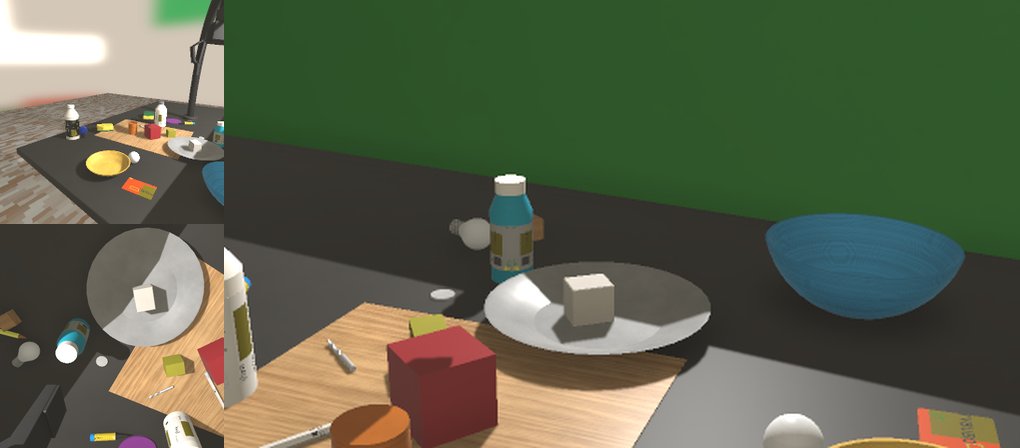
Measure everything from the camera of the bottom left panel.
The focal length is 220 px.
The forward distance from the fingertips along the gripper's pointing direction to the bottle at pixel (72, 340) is 19 cm.
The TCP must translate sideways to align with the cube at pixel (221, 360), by 14 cm to the right.
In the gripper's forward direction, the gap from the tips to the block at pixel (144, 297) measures 25 cm.
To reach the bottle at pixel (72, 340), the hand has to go left.
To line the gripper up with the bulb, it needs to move 21 cm to the left.
